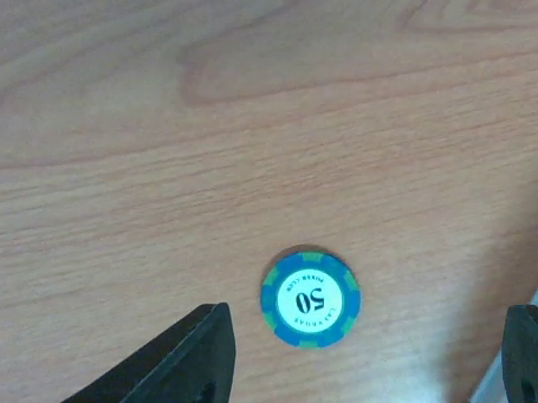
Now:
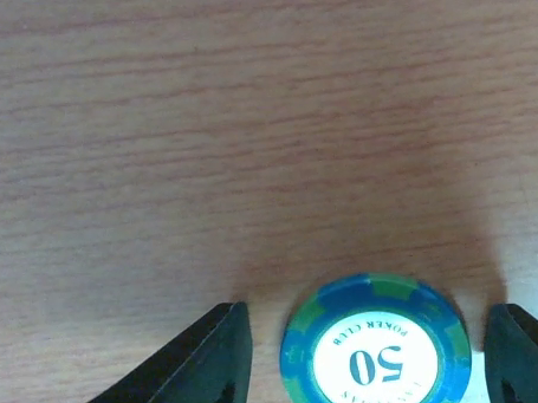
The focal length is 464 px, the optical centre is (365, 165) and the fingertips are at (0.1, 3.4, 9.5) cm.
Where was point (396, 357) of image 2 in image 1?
[320, 294]
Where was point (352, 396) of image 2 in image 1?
[300, 320]
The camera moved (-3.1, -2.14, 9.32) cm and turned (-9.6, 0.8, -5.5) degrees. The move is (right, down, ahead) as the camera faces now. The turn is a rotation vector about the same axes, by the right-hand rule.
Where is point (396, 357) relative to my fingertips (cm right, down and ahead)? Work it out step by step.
Match in image 1: (320, 294)
Lens distortion: small
Corrected for the turn = (320, 294) rotated by (9.6, -0.8, 5.5) degrees = (307, 208)
Parallax in y = 208 - 357 = -149 px
Pixels from centre = 208 - 165 = 43 px
Depth = (focal length * move down - pixels from centre * move ahead) / parallax = (464 * (-2.14) - 43 * 9.32) / (-149) = (-992.96 - 400.76) / (-149) = -1393.72 / (-149) = 9.4 cm
Right of the camera = (x - centre x) * depth / focal length = (396 - 365) * 9.4 / 464 = 0.6 cm
Down from the camera = (y - centre y) * depth / focal length = (357 - 165) * 9.4 / 464 = 3.9 cm
Offset = (right, down, depth) - fingertips = (0.6, 3.9, 9.4) - (0.1, 3.4, 9.5) = (0.5, 0.5, -0.1) cm
Between the fingers? yes
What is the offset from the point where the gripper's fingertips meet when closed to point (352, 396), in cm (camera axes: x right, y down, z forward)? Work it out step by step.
Match in image 1: (300, 320)
Lens distortion: small
Corrected for the turn = (300, 320) rotated by (9.6, -0.8, 5.5) degrees = (286, 231)
Parallax in y = 231 - 396 = -165 px
Pixels from centre = 231 - 165 = 66 px
Depth = (focal length * move down - pixels from centre * move ahead) / parallax = (464 * (-2.14) - 66 * 9.32) / (-165) = (-992.96 - 615.12) / (-165) = -1608.08 / (-165) = 9.7 cm
Right of the camera = (x - centre x) * depth / focal length = (352 - 365) * 9.7 / 464 = -0.3 cm
Down from the camera = (y - centre y) * depth / focal length = (396 - 165) * 9.7 / 464 = 4.8 cm
Offset = (right, down, depth) - fingertips = (-0.3, 4.8, 9.7) - (0.1, 3.4, 9.5) = (-0.4, 1.4, 0.2) cm
Between the fingers? maybe
